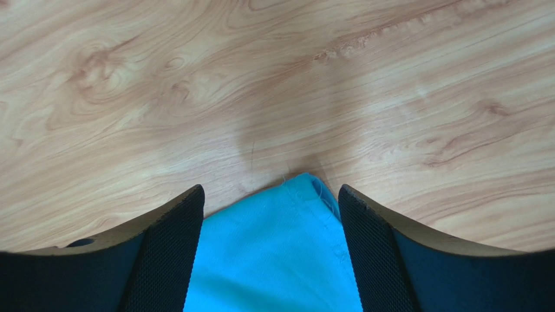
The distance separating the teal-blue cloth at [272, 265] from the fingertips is 9.1 cm.
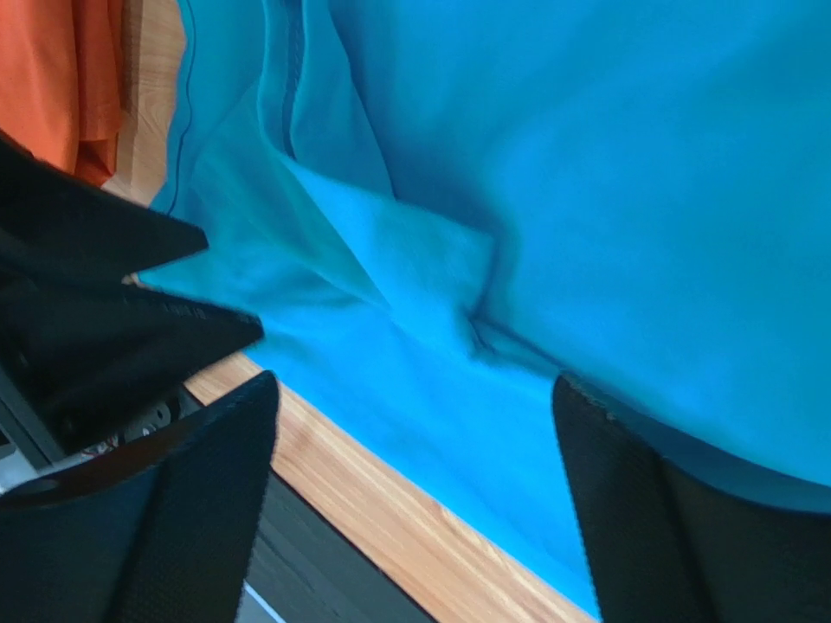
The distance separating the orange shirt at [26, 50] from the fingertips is 26.5 cm.
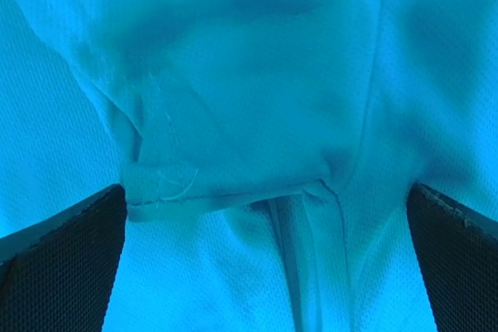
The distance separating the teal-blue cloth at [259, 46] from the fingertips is 4.5 cm.
